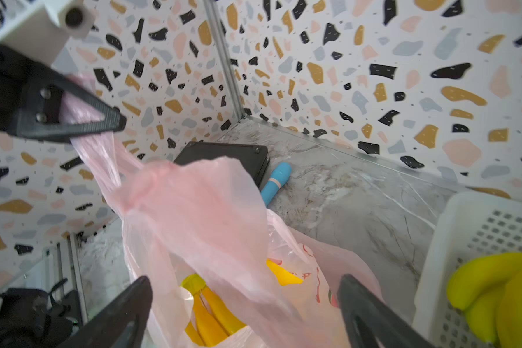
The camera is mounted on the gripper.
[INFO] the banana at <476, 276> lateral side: right
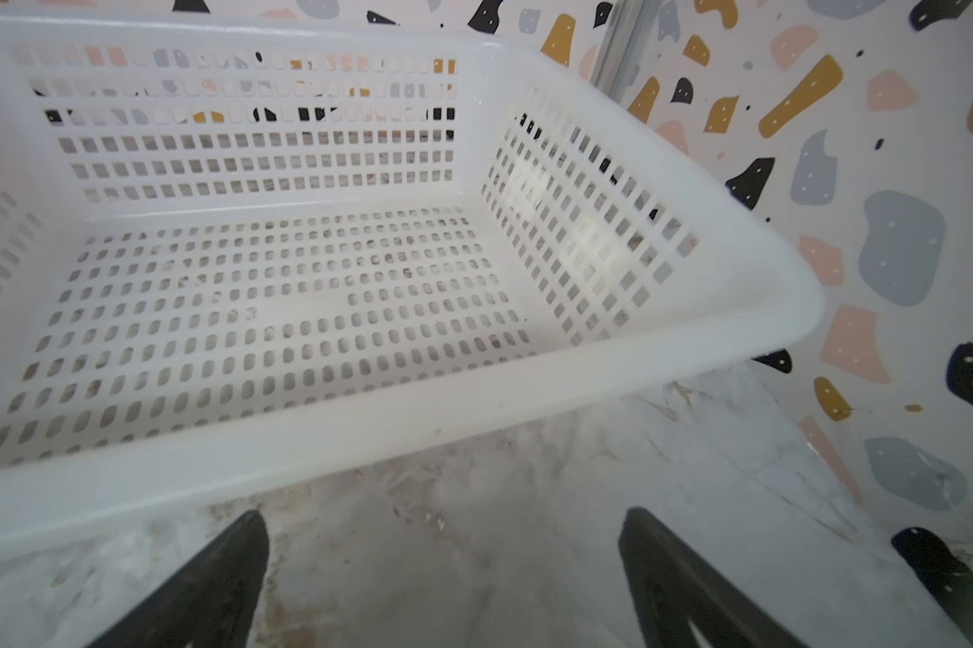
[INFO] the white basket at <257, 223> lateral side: left
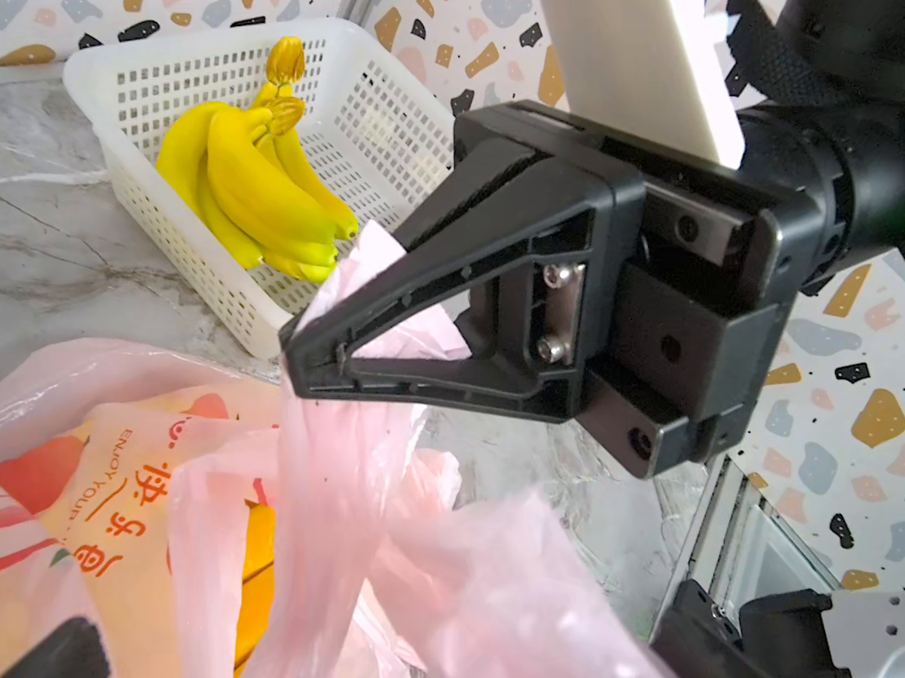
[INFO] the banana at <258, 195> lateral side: left
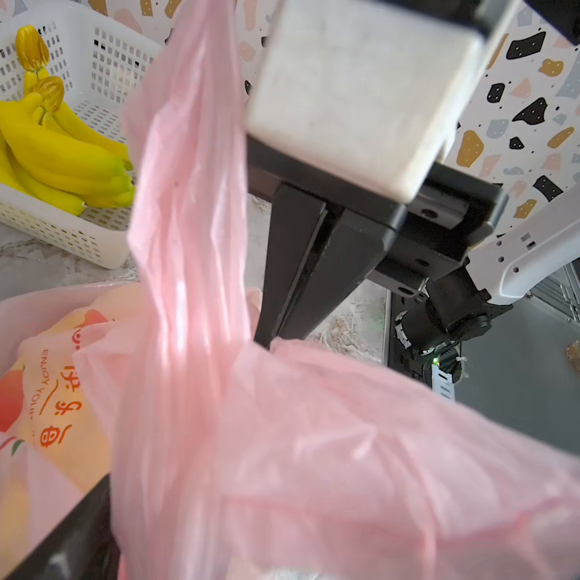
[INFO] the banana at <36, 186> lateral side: left
